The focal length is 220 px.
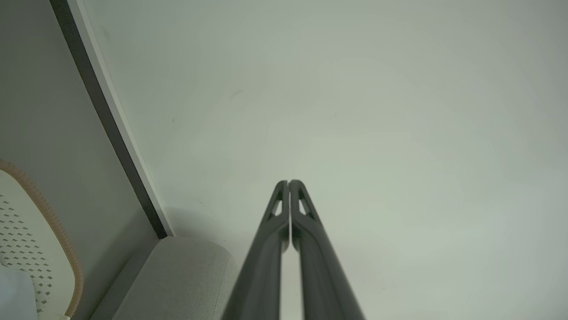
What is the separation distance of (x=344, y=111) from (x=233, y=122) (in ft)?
0.779

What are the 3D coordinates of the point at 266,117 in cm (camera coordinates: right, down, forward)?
(-3.6, -11.1, 46.2)

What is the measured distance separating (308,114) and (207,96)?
0.693ft

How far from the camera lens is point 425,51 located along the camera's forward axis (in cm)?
38.5

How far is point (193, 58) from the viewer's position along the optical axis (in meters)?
0.404

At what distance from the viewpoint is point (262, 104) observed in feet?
1.470

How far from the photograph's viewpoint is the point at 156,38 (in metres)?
0.387

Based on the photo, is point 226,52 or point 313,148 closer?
point 226,52

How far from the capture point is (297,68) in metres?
0.412

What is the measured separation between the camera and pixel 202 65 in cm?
40.9

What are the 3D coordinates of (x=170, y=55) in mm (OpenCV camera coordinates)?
(-213, -215, 401)

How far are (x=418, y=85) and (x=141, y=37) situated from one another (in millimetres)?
531

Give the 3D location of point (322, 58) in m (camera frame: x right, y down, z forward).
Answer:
(0.072, -0.207, 0.402)

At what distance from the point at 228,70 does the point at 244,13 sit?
101 millimetres

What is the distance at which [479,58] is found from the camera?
1.267 ft

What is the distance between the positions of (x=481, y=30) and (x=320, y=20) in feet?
0.941

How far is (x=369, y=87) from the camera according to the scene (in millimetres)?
426

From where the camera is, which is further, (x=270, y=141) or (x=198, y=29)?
(x=270, y=141)

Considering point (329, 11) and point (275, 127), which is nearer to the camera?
point (329, 11)

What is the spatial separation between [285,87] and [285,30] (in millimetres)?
99

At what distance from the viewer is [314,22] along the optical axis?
0.371m
